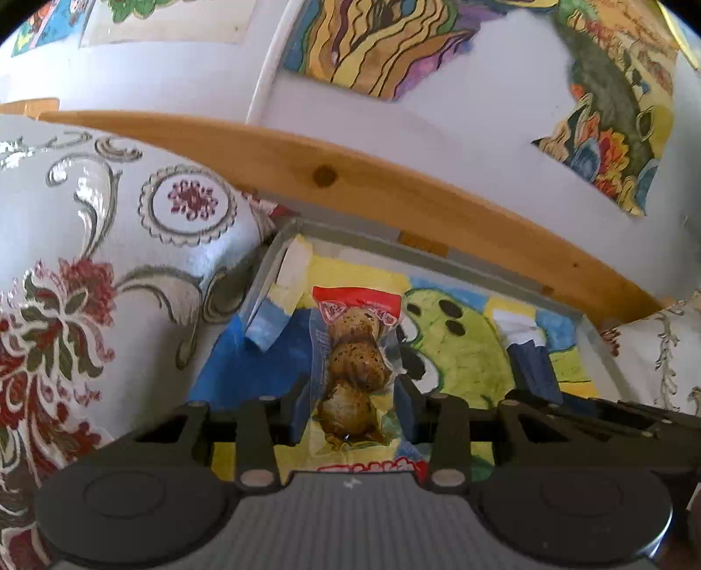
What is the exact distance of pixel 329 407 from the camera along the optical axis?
0.488 ft

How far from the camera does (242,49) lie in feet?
0.817

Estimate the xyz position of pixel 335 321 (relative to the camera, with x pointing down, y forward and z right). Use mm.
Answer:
(9, 182, -10)

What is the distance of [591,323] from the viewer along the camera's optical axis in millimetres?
337

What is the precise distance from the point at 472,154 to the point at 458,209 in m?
0.093

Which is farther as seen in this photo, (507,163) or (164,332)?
(507,163)

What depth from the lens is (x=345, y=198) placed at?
0.896 ft

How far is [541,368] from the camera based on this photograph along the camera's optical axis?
0.665 ft

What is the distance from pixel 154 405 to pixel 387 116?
323mm

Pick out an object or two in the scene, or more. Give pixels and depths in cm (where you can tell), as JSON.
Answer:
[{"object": "wooden rail", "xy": [351, 175], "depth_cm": 26.3}, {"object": "clear snack packet", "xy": [355, 368]}]

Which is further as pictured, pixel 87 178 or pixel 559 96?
pixel 559 96

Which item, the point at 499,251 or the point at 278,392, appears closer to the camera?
the point at 278,392

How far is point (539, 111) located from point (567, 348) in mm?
277

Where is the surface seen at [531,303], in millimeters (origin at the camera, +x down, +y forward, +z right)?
(-2, 323, 197)

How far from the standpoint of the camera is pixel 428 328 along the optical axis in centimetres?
26.4

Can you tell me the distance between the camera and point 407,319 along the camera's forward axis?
266 millimetres

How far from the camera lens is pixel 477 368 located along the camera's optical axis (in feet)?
0.806

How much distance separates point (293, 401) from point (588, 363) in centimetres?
34.3
